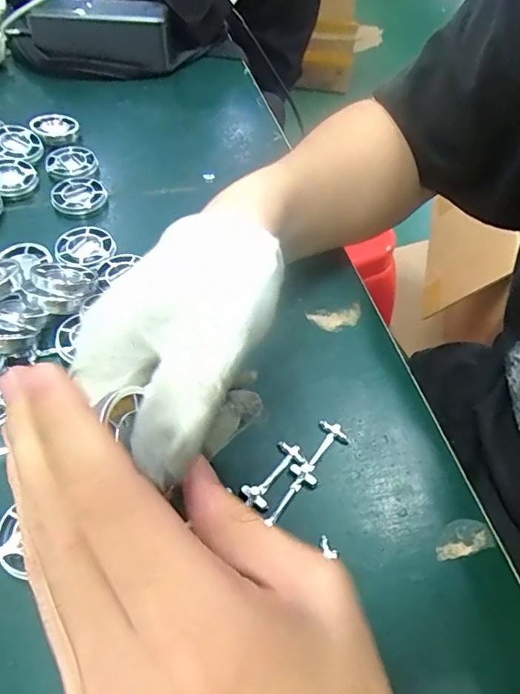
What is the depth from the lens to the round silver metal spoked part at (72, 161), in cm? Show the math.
Edges: (44, 165), (98, 161)
Actual size across the view ≈ 4.3 cm
Size in pixels = √((98 - 44)² + (165 - 161)²) = 54 px
Focal length ≈ 500 px
Depth = focal length · actual size / size in pixels = 500 · 4.3 / 54 = 39.8 cm
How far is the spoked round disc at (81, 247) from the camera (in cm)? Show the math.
Edges: (54, 247), (116, 247)
Actual size across the view ≈ 4.2 cm
Size in pixels = 116 - 54 = 62 px
Depth = focal length · actual size / size in pixels = 500 · 4.2 / 62 = 33.9 cm
